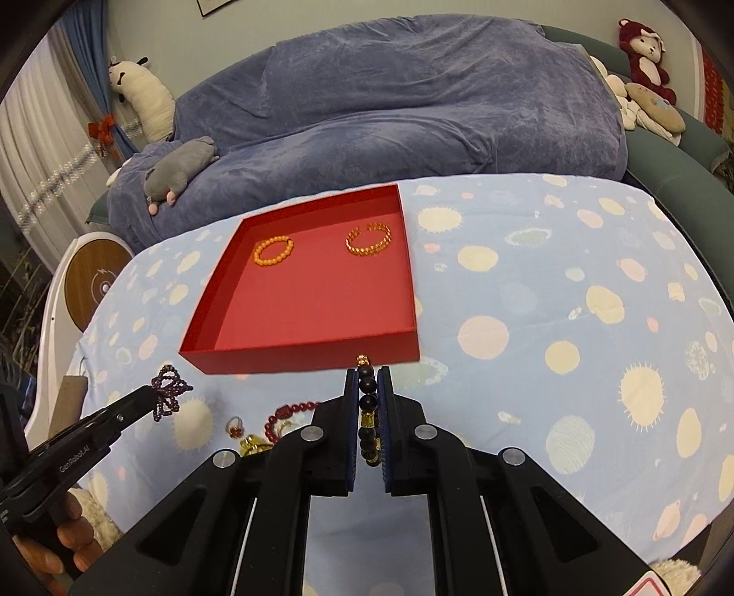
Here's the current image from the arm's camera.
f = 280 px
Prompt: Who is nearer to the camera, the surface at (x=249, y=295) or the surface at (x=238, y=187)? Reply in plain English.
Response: Between the surface at (x=238, y=187) and the surface at (x=249, y=295), the nearer to the camera turns out to be the surface at (x=249, y=295).

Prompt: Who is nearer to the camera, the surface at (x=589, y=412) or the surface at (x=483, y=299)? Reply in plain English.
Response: Between the surface at (x=483, y=299) and the surface at (x=589, y=412), the nearer to the camera turns out to be the surface at (x=589, y=412).

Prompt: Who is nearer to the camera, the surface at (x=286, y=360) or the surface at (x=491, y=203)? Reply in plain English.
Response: Between the surface at (x=491, y=203) and the surface at (x=286, y=360), the nearer to the camera turns out to be the surface at (x=286, y=360).

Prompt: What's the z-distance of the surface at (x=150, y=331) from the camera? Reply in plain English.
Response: From where the picture was taken, the surface at (x=150, y=331) is about 36.0 cm away.

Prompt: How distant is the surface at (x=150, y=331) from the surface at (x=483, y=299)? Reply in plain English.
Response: Going straight from the surface at (x=483, y=299) to the surface at (x=150, y=331) covers 47.7 cm.

